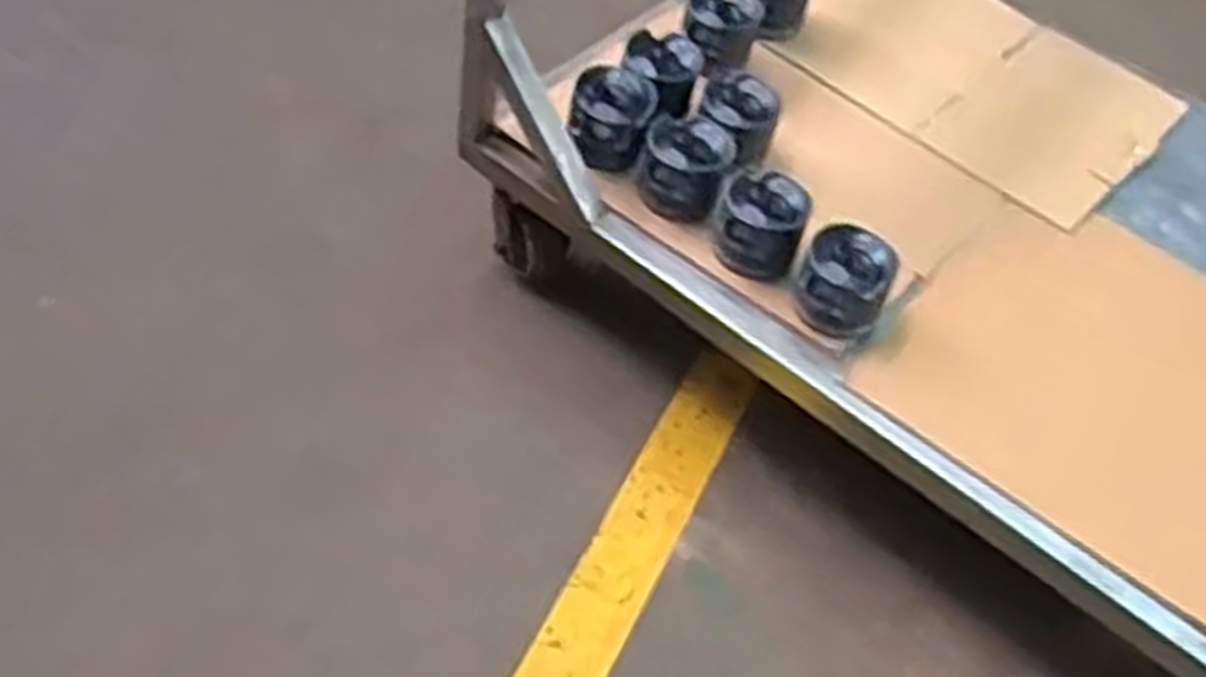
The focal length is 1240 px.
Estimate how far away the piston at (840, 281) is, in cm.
124.1
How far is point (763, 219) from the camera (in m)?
1.24
